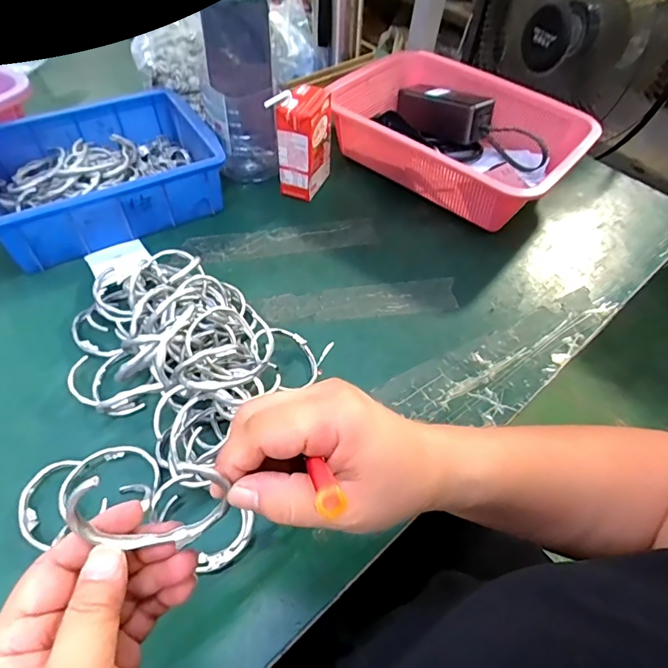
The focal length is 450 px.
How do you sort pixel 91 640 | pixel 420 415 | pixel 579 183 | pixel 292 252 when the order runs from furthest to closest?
pixel 579 183 > pixel 292 252 > pixel 420 415 > pixel 91 640

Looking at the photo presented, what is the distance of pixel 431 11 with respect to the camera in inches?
23.35

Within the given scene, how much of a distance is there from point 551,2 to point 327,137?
1.376ft

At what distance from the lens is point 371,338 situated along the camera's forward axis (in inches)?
17.10

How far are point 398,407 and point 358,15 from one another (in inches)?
22.31

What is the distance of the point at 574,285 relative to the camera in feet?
1.602

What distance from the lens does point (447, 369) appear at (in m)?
0.419

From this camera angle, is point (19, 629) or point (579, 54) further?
point (579, 54)

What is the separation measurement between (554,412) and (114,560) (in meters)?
1.301

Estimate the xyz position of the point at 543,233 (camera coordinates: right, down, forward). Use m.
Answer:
(0.249, -0.119, 0.533)

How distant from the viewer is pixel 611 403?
1288 millimetres

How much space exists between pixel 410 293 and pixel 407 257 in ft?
0.168

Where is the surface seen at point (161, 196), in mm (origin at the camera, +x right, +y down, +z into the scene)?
(-182, -145, 476)

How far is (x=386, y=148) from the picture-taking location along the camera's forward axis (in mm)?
532

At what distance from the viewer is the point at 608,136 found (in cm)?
71.4

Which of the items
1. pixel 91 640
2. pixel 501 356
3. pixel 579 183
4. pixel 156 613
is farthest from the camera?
pixel 579 183

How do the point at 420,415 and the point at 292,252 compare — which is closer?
the point at 420,415

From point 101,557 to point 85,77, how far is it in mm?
748

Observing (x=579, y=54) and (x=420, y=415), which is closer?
(x=420, y=415)

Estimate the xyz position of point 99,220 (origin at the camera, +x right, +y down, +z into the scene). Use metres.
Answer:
(-0.239, -0.115, 0.458)

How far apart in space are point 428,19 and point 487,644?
27.34 inches

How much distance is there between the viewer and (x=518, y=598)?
8.57 inches

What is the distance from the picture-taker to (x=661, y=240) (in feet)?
1.762
